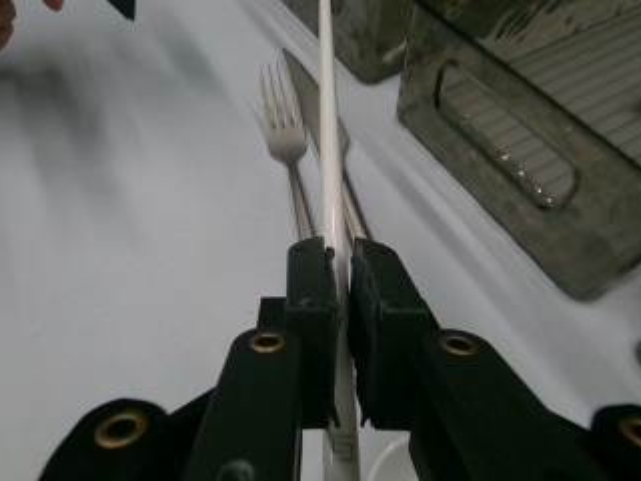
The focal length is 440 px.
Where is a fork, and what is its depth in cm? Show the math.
Location: (283, 127)
Edges: (272, 156), (305, 147)
Apparent span = √((305 − 272)² + (156 − 147)²) = 34 px
Real span ≈ 2.0 cm
Distance from the camera = focal length × real span ÷ apparent span = 440 × 2.0 ÷ 34 = 25.9 cm
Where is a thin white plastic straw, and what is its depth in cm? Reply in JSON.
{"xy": [339, 435], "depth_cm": 8.1}
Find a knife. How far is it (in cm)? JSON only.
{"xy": [307, 87], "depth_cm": 28.6}
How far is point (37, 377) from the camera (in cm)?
20.1
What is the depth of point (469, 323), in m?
0.197
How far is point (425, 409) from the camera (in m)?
0.067
